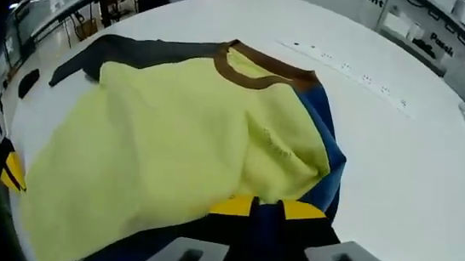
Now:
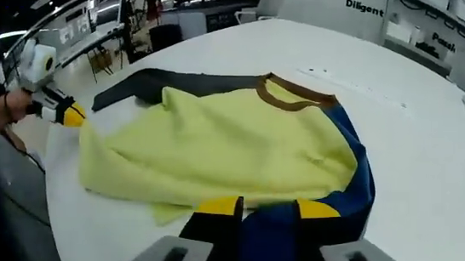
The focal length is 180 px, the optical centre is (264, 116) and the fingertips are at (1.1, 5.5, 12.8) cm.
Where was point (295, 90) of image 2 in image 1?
[263, 62]
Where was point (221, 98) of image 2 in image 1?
[169, 70]
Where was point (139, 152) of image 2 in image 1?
[77, 136]
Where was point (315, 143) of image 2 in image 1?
[281, 131]
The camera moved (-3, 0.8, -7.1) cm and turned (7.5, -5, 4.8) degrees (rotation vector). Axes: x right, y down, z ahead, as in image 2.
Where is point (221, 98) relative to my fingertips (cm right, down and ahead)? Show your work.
Match in image 1: (169, 70)
Lens distortion: too large to triangulate
Estimated depth ≈ 28.9 cm
Right of the camera ≈ -7.0 cm
Down from the camera ≈ -3.1 cm
Offset = (right, down, depth) - fingertips = (-7.0, -3.1, 28.9) - (1.1, 5.5, 12.8) = (-8.1, -8.6, 16.1) cm
Is that point where the fingertips would close? no
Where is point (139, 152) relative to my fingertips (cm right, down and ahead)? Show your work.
Match in image 1: (77, 136)
Lens distortion: too large to triangulate
Estimated depth ≈ 19.3 cm
Right of the camera ≈ -16.6 cm
Down from the camera ≈ 4.7 cm
Offset = (right, down, depth) - fingertips = (-16.6, 4.7, 19.3) - (1.1, 5.5, 12.8) = (-17.7, -0.8, 6.5) cm
Is that point where the fingertips would close? no
